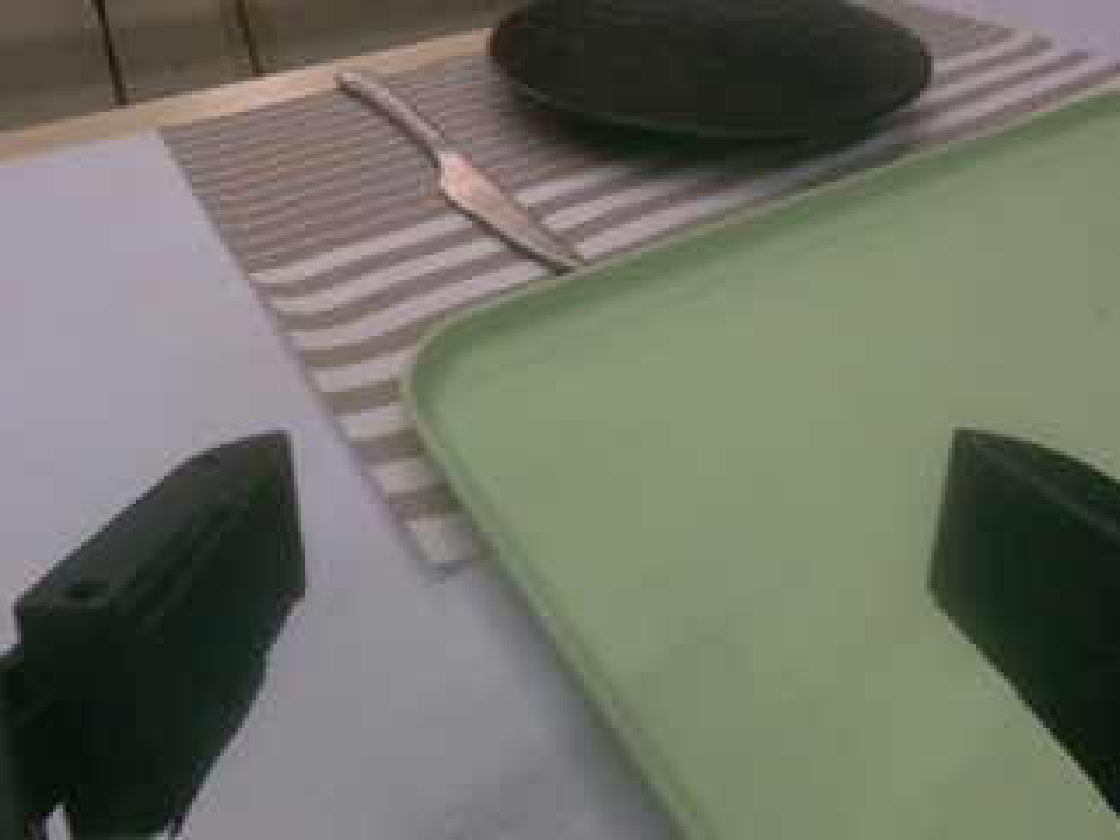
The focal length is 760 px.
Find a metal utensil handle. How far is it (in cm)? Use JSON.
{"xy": [358, 82], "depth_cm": 38.5}
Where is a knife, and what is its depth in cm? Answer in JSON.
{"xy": [467, 187], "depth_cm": 30.8}
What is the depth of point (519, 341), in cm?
23.3
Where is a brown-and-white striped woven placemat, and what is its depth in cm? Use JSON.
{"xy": [369, 260], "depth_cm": 27.6}
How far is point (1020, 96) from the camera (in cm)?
36.9
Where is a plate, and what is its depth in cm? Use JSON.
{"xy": [705, 68], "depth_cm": 37.7}
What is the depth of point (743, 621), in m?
0.169
